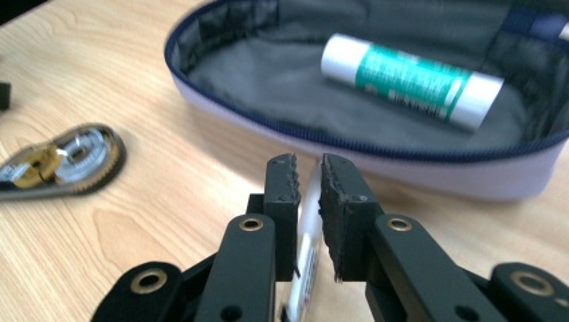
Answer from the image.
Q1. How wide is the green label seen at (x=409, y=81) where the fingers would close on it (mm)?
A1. About 25 mm, judging by the image.

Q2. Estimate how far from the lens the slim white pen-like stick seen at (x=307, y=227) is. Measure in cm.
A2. Somewhere near 13.8 cm.

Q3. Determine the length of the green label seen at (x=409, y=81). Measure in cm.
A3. 5.5 cm.

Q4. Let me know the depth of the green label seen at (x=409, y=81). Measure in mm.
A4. It's about 156 mm away.

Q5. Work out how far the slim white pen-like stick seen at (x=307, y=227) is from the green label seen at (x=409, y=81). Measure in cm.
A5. I'd say 9.5 cm.

